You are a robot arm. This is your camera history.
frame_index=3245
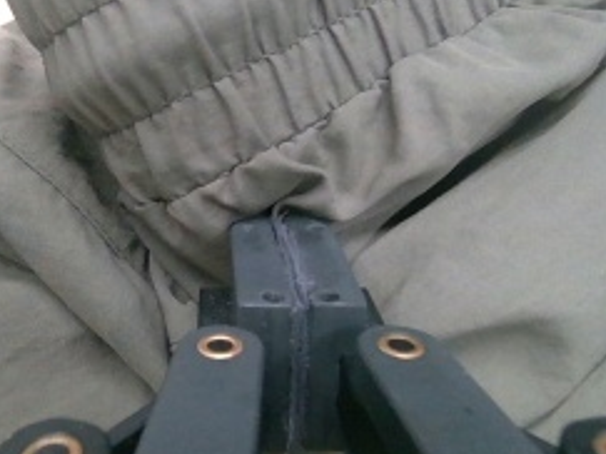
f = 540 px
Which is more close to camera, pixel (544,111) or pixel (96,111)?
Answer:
pixel (96,111)
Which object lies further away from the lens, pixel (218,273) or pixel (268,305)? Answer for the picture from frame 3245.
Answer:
pixel (218,273)
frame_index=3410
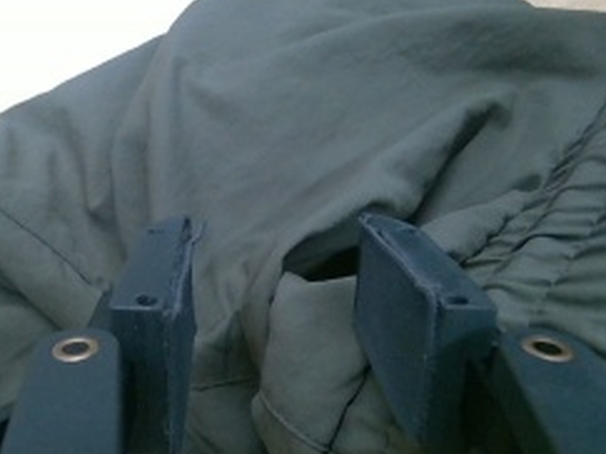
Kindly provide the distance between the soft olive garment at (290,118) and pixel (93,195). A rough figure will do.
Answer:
3in
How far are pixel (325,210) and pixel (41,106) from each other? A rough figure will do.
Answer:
5in
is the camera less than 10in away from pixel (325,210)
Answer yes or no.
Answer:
yes
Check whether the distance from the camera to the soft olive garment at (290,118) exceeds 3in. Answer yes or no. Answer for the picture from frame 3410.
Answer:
yes
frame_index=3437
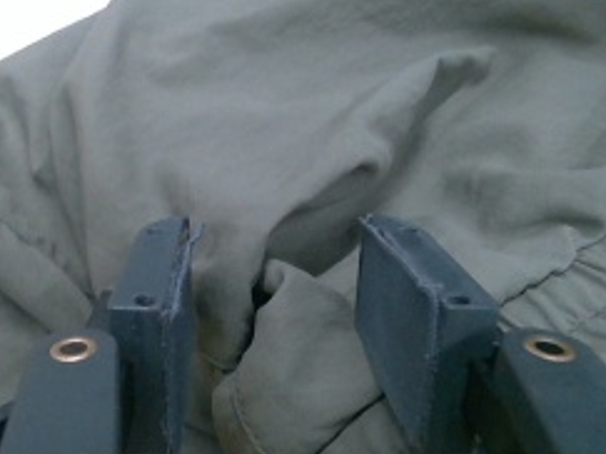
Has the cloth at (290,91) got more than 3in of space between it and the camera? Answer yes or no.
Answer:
yes
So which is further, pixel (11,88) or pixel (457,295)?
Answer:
pixel (11,88)
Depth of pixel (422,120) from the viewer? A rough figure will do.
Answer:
7in
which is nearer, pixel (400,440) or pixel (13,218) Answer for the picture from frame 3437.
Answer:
pixel (400,440)
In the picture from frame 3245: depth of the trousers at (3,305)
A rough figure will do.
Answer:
3in
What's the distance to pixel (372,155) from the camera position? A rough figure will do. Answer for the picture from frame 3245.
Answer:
4in
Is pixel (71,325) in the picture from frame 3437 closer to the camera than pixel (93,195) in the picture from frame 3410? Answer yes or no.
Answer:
yes
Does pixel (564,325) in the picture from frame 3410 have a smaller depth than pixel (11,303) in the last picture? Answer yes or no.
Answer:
yes
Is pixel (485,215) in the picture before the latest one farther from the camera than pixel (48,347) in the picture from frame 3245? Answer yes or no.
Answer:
yes
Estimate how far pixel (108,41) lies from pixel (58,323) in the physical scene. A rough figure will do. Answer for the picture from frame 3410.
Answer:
6in
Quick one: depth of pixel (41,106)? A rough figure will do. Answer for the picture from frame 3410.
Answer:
7in
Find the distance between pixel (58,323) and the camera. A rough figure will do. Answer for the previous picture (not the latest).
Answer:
5in
